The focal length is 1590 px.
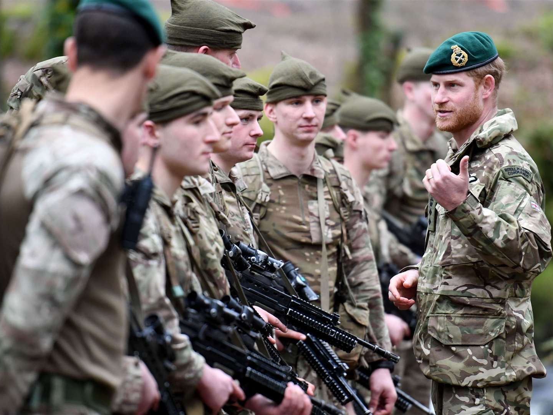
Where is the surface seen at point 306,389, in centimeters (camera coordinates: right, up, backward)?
(16, -95, -826)

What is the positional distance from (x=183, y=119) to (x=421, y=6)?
36.2 metres

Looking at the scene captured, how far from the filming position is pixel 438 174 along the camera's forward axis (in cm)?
801

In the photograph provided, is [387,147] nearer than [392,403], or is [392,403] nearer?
[392,403]

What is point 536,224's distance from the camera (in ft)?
27.5

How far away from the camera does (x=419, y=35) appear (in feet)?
122

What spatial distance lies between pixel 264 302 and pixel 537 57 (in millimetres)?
26190

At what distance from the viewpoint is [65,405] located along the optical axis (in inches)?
202

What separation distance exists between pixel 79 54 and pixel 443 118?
418 centimetres

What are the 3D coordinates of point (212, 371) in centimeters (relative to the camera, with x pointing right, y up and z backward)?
(-26, -68, -656)

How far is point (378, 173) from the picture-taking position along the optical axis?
14685 mm

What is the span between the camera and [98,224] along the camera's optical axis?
16.0 ft

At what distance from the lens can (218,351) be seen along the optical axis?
22.7ft

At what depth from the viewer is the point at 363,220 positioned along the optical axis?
11277mm

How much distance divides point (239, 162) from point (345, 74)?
22.1 metres

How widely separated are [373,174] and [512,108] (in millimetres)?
14999

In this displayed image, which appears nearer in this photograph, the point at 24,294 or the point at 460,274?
the point at 24,294

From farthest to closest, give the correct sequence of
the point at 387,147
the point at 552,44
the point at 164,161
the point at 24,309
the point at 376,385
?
the point at 552,44, the point at 387,147, the point at 376,385, the point at 164,161, the point at 24,309

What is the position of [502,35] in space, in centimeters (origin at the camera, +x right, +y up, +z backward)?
(519, 395, -3650)

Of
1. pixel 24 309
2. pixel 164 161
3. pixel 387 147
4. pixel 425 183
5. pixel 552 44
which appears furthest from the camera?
pixel 552 44

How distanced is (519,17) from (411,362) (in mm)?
28455

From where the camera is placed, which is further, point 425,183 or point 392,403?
point 392,403

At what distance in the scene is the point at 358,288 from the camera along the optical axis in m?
11.3
